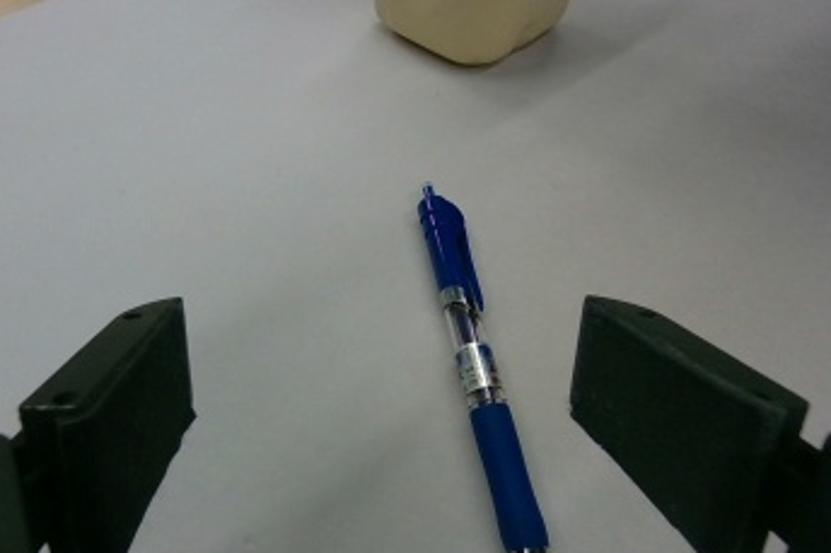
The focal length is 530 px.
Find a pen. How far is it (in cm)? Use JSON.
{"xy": [520, 520], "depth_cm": 13.5}
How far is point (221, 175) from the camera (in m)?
0.231
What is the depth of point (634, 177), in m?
0.221
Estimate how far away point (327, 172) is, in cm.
22.9
